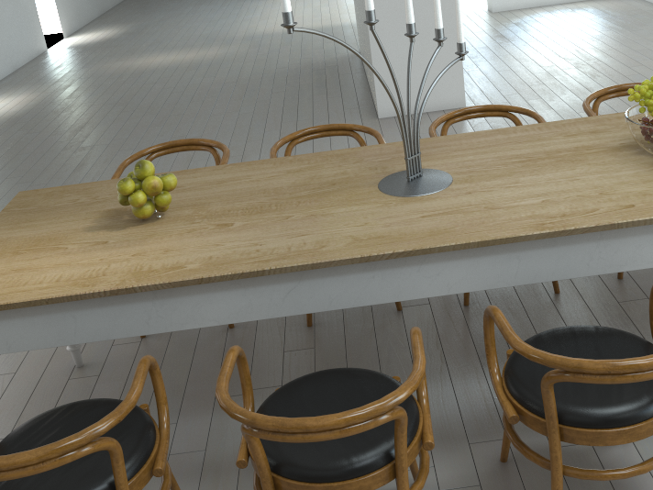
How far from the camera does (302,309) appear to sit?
98.2 inches

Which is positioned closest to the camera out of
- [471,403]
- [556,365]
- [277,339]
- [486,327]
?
[556,365]

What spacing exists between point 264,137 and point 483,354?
11.6ft

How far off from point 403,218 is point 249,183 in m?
0.75

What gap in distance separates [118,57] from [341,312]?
7.75m

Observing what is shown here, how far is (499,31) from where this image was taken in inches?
349

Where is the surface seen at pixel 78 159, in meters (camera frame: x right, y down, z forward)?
(-1.96, -0.68, 6.48)

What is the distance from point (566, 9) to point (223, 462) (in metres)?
8.22

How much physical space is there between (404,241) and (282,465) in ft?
2.42

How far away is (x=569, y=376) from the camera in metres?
1.92

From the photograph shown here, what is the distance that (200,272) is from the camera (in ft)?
7.98

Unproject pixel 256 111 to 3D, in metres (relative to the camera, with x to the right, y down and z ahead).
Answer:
(-0.62, -1.17, 7.10)

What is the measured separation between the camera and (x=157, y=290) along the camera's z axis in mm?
2458

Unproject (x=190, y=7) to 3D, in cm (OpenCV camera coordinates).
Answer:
(-238, -414, 1403)

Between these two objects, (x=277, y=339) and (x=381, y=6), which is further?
(x=381, y=6)

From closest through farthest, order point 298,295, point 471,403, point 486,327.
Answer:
point 486,327 → point 298,295 → point 471,403

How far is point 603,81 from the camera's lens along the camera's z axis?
21.5 feet

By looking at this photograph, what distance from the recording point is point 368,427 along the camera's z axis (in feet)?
6.08

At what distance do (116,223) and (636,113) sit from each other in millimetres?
1875

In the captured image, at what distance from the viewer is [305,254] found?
2440mm

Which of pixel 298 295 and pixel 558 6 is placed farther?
pixel 558 6

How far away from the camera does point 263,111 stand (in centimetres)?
707

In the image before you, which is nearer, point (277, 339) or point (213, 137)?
point (277, 339)
